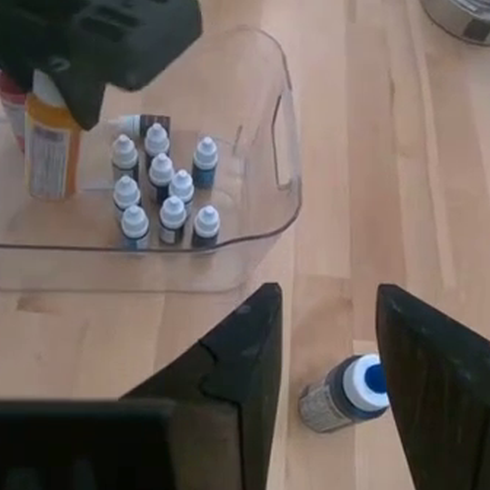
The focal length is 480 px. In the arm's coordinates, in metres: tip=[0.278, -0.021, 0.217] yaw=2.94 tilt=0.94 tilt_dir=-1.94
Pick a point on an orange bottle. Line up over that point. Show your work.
Orange bottle: at (53, 129)
Going straight down, the gripper lands at: (220, 457)
Offset right in the image ≈ -0.119 m
Offset up in the image ≈ 0.159 m
Image right, in the arm's axes = (cos(yaw), sin(yaw)) = (cos(2.94), sin(2.94)) = (-0.980, 0.200)
Image up, in the arm's axes = (-sin(yaw), cos(yaw)) = (-0.200, -0.980)
Move = offset right × image right + offset up × image up = -0.119 × (-0.980, 0.200) + 0.159 × (-0.200, -0.980) = (0.085, -0.180) m
Goal = tip + move = (0.278, -0.021) + (0.085, -0.180) = (0.363, -0.201) m
Length of the move = √(0.085² + (-0.180)²) = 0.199 m
Lined up before moving (within 0.02 m)? 0.199 ≥ 0.02, so no
